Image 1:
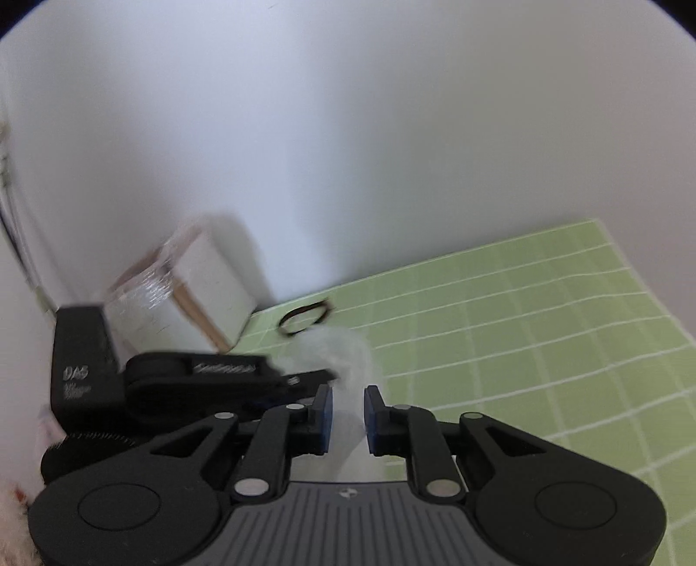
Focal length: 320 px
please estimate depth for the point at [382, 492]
2.2 inches.
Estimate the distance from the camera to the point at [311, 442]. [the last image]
3.5 inches.
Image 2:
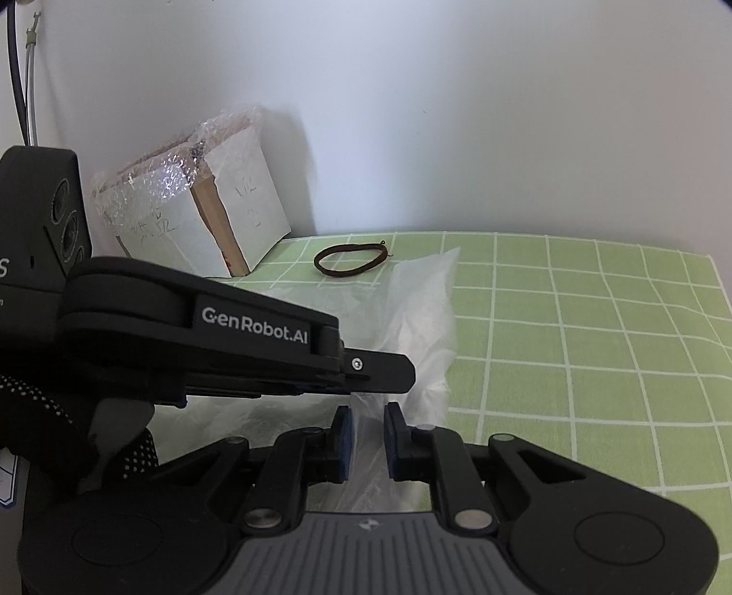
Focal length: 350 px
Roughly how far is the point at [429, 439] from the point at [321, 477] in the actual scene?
1.2 inches.
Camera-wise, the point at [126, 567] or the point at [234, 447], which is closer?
The point at [126, 567].
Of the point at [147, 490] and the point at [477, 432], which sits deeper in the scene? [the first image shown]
The point at [477, 432].
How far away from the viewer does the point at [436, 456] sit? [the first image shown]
2.6 inches.
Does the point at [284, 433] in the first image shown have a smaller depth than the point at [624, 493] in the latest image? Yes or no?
No.
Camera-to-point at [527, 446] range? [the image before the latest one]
2.6 inches.
